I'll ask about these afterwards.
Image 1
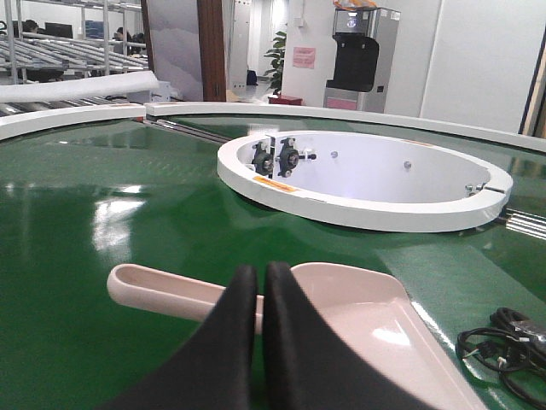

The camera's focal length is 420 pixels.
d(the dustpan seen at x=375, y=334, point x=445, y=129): 1339 mm
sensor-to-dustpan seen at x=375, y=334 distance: 392 mm
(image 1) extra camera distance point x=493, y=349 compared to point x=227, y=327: 304 mm
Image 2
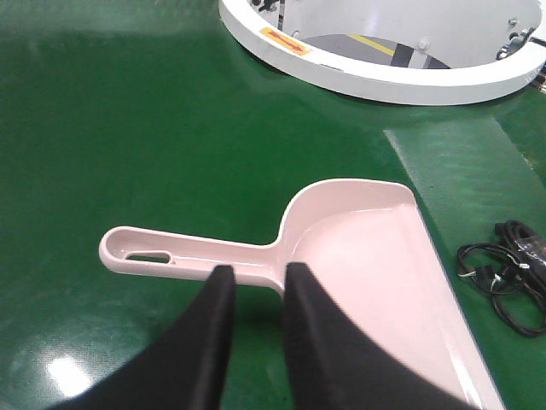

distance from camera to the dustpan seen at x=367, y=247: 397 mm
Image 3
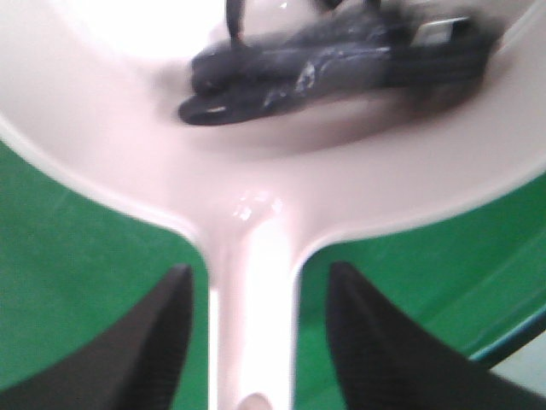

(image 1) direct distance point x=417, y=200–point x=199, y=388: 1107 mm
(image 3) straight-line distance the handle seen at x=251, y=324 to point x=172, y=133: 84 mm
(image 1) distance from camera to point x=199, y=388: 61 mm
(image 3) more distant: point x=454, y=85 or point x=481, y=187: point x=454, y=85
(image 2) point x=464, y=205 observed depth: 448 mm
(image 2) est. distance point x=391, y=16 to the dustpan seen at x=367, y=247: 803 mm
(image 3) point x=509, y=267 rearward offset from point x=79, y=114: 52 mm
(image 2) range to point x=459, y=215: 438 mm
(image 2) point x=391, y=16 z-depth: 1014 mm
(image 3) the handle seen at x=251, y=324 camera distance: 119 mm
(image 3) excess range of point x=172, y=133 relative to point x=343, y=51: 41 mm
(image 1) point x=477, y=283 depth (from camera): 502 mm
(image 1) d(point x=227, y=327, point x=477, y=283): 505 mm
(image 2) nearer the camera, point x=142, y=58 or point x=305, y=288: point x=305, y=288
